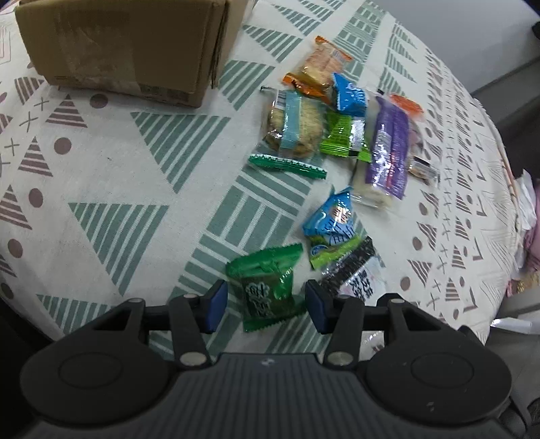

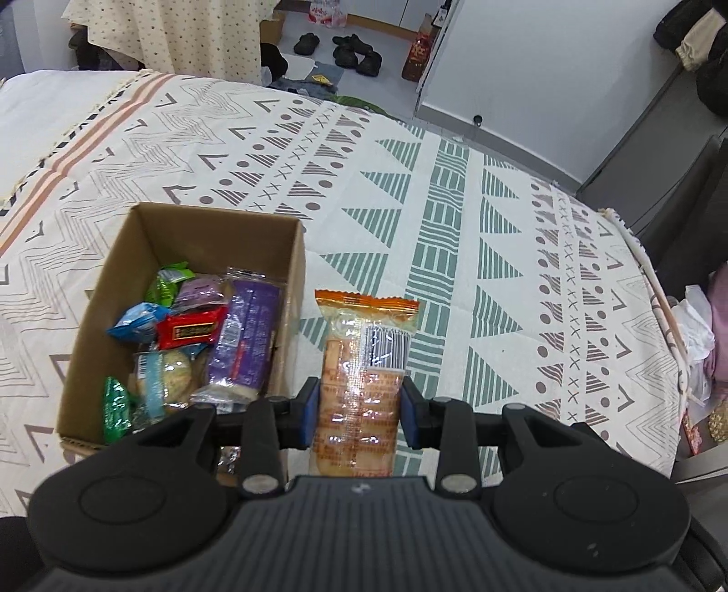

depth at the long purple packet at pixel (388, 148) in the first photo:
195 mm
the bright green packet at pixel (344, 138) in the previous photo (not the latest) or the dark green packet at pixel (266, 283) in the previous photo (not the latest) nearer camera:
the dark green packet
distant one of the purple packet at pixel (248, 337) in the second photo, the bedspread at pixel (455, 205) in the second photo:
the bedspread
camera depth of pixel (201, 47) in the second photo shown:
562 mm
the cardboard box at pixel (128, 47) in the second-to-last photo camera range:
100 mm
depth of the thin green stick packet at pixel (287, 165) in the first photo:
185 mm
